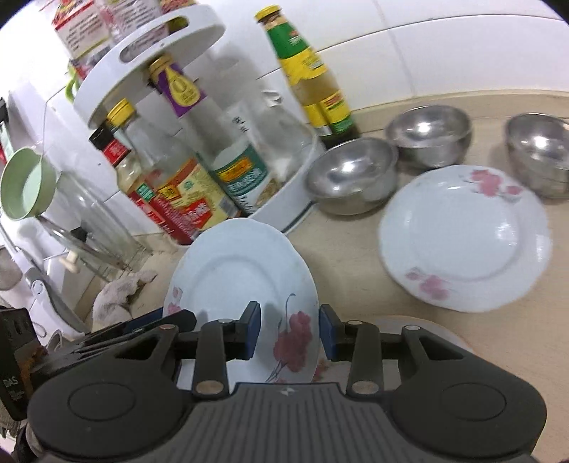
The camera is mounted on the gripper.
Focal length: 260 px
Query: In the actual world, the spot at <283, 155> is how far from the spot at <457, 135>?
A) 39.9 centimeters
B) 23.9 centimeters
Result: B
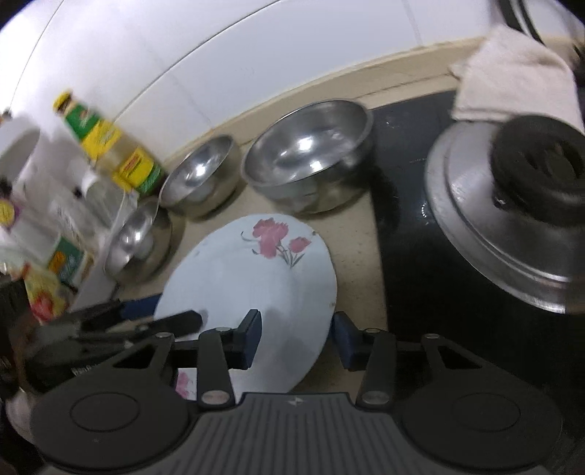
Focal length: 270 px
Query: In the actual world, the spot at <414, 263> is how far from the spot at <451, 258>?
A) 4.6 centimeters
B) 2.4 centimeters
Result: B
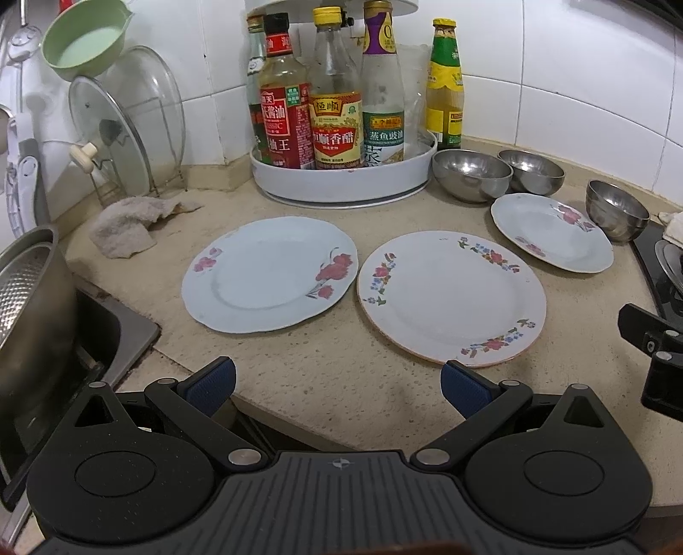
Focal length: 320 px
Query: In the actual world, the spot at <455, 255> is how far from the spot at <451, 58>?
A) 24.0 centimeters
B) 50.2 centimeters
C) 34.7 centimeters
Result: C
